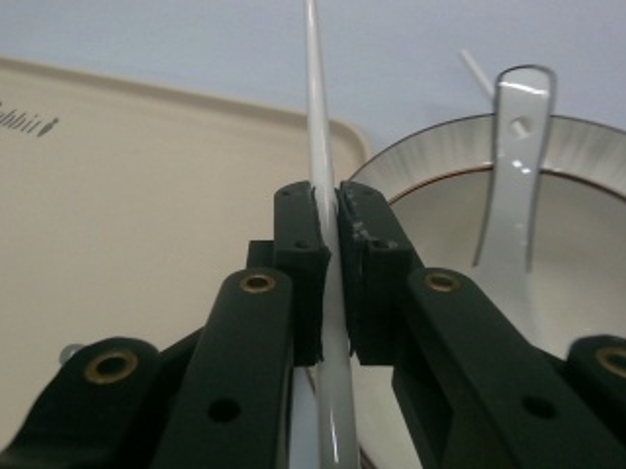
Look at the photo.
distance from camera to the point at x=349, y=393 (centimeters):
9
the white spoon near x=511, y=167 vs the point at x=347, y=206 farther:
white spoon near x=511, y=167
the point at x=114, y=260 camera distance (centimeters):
25
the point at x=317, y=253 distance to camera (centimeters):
8
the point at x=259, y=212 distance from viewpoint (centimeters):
24
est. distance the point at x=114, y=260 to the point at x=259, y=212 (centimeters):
9
